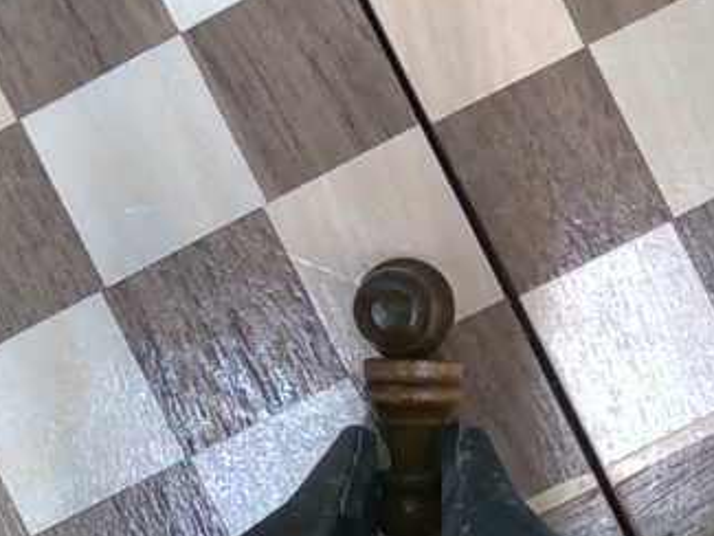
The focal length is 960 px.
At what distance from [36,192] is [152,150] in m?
0.02

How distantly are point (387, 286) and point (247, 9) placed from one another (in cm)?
5.2

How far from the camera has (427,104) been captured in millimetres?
154

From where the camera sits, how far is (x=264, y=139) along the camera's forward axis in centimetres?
15.7

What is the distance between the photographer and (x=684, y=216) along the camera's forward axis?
14.8 centimetres

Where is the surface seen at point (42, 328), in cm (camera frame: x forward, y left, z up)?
(16.1, 5.1, -1.0)

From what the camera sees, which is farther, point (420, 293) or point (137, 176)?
point (137, 176)

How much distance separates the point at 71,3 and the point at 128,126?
0.02 meters

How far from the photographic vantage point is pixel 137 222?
0.523ft

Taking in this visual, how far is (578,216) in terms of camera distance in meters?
0.15

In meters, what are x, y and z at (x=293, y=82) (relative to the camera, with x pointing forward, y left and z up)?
(0.156, 0.010, 0.029)

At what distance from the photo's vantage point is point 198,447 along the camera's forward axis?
0.516 ft

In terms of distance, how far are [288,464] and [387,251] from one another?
38 millimetres

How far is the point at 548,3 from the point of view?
152 mm

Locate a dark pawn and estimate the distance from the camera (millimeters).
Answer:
[407,359], 141 millimeters

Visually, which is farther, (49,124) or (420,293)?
(49,124)

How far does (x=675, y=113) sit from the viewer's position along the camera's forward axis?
0.15 metres
